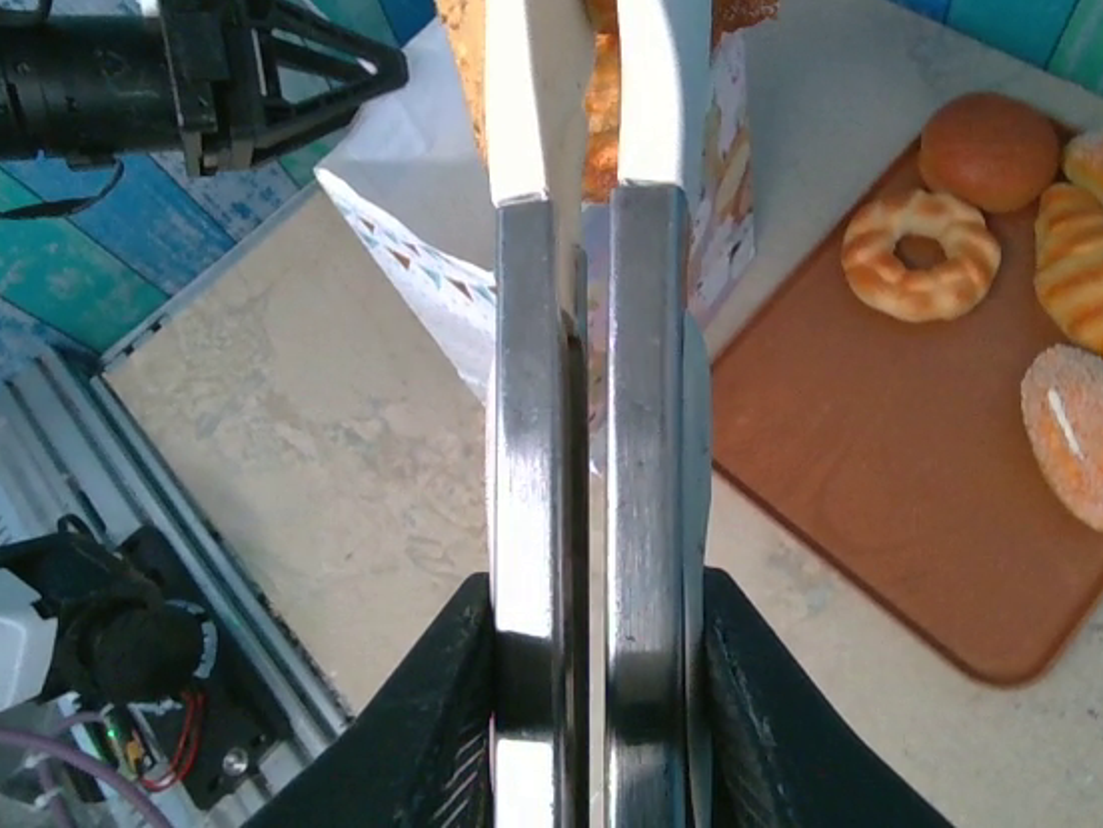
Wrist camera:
1. Planning a pinch grasp on the round bun seen at (992, 149): how wide is it? [meters] Number only.
0.095
2. In three-dimensional space, how far apart are the round bun seen at (992, 149) and the brown board seen at (868, 427)? [meters] Number only.
0.219
3. How much distance separates the camera from the round bun seen at (992, 149)? [meters] Number only.
0.551
